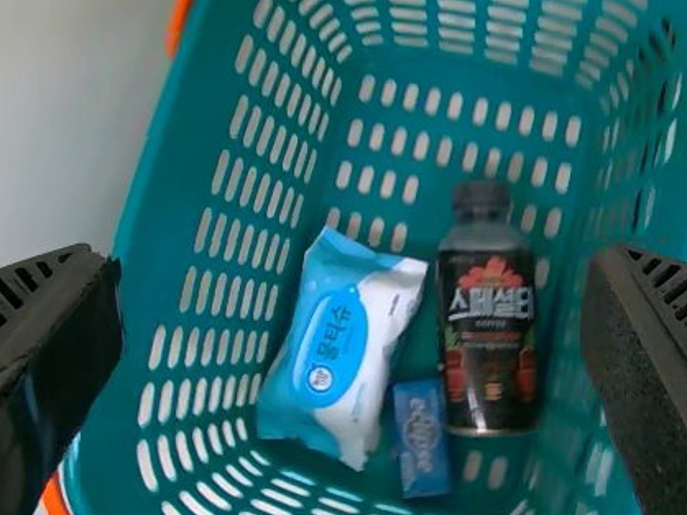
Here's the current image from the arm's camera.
Q1. Grasp planning: width of the small blue packet @ (423, 441), in mm? Format: JSON
A1. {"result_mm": 36}

Q2. How wide is the coffee bottle @ (488, 347) from the gripper's point of view, in mm? Format: JSON
A2. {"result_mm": 62}

Q3. distance from camera to the small blue packet @ (423, 441), in mm? Format: JSON
A3. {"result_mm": 440}

